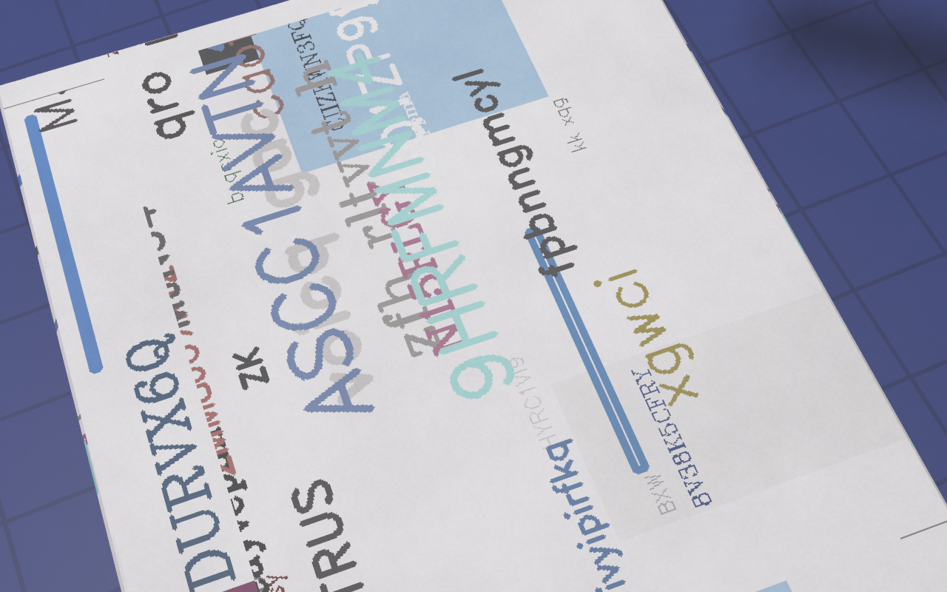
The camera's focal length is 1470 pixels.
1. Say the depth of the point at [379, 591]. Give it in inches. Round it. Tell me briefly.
The point at [379, 591] sits about 11 inches away.
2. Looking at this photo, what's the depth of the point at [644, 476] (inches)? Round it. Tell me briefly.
The point at [644, 476] sits about 12 inches away.
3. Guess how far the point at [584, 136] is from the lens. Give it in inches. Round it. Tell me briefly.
I'd say 14 inches.
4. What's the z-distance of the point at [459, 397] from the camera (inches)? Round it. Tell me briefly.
Around 12 inches.
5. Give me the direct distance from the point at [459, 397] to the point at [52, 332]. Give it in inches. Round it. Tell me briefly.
About 5 inches.
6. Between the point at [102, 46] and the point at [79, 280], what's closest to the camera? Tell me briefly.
Pretty sure it's the point at [79, 280].
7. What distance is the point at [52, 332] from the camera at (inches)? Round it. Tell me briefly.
Roughly 15 inches.
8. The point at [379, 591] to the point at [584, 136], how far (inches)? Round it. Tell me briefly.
5 inches
